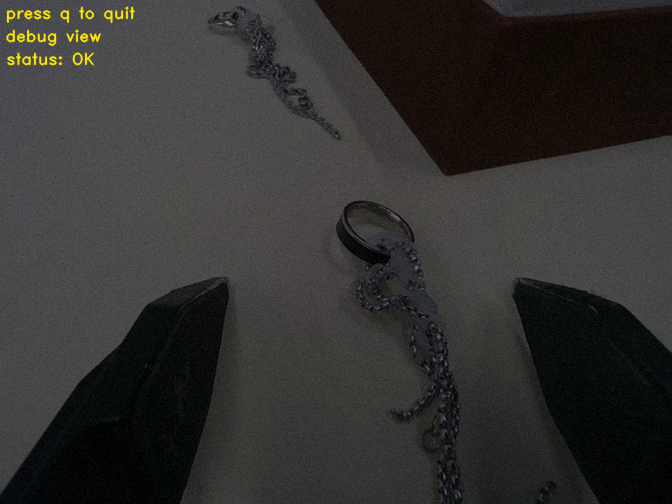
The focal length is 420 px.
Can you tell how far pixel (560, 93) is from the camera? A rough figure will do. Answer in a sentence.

The range from the camera to pixel (560, 93) is 127 millimetres.

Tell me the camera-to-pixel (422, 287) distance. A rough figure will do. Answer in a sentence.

Along the camera's viewing axis, pixel (422, 287) is 102 millimetres out.

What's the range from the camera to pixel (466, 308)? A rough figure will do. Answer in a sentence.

Relative to the camera, pixel (466, 308) sits at a depth of 107 millimetres.

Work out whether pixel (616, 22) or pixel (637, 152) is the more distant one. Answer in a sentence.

From the camera's viewpoint, the farther of pixel (616, 22) and pixel (637, 152) is pixel (637, 152).

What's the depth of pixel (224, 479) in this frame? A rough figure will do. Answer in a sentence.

Pixel (224, 479) appears at a camera distance of 80 millimetres.

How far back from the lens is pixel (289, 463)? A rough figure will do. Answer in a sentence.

In this image, the depth of pixel (289, 463) is roughly 83 millimetres.

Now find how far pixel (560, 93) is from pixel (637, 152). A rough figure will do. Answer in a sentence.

The distance from pixel (637, 152) to pixel (560, 93) is 57 millimetres.

